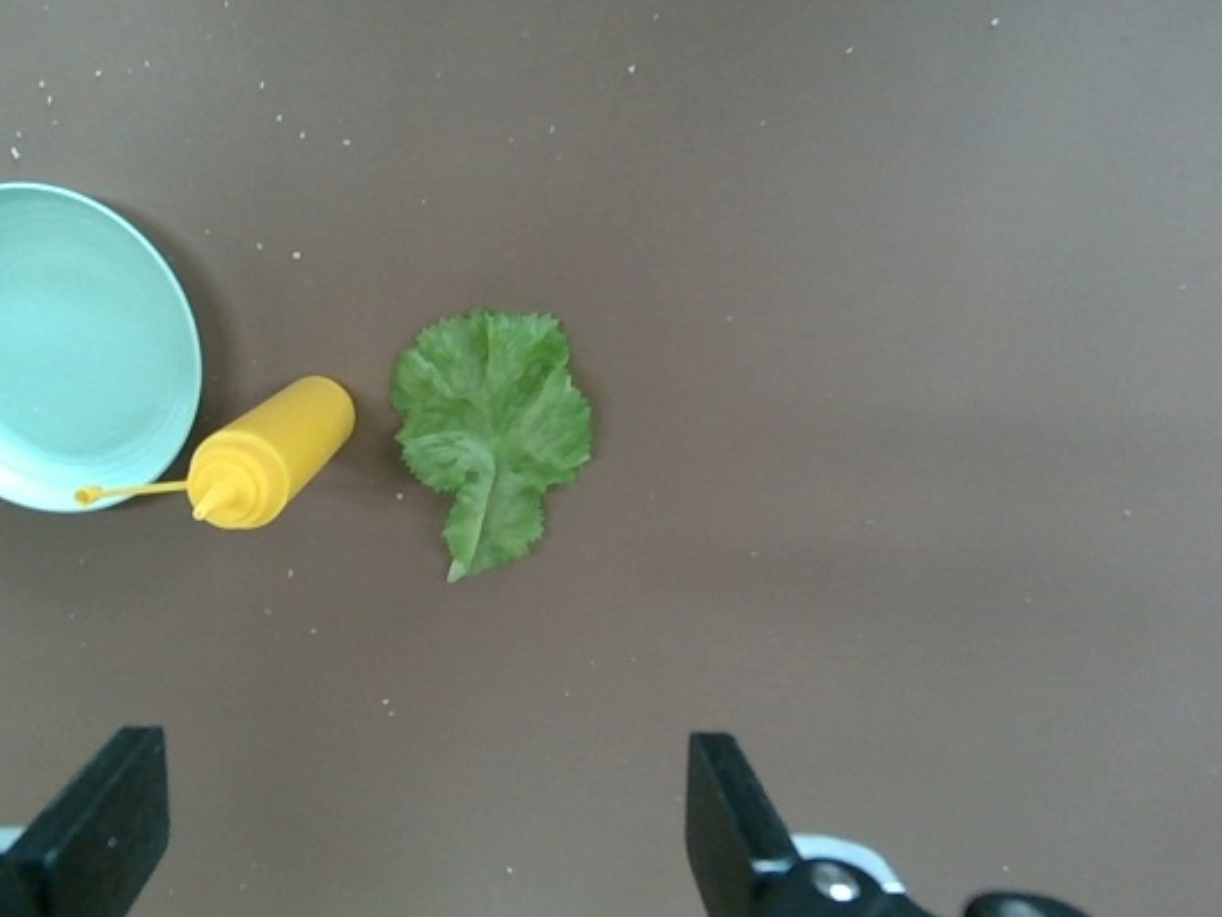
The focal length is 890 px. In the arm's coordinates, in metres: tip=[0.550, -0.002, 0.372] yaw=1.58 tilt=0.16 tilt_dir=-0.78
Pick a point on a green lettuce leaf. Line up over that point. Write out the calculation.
Green lettuce leaf: at (491, 404)
Spot straight below the gripper: (538, 392)
Error right in the image ≈ -0.027 m
Error up in the image ≈ -0.008 m
Image right, in the arm's axes = (cos(yaw), sin(yaw)) = (cos(1.58), sin(1.58)) = (-0.009, 1.000)
Image up, in the arm's axes = (-sin(yaw), cos(yaw)) = (-1.000, -0.009)
Move = error right × image right + error up × image up = -0.027 × (-0.009, 1.000) + (-0.008) × (-1.000, -0.009) = (0.008, -0.027) m
Target = tip + move = (0.550, -0.002) + (0.008, -0.027) = (0.558, -0.029) m
Length of the move = √(0.008² + (-0.027)²) = 0.028 m
Lined up before the move (within 0.02 m)? 0.028 ≥ 0.02, so no
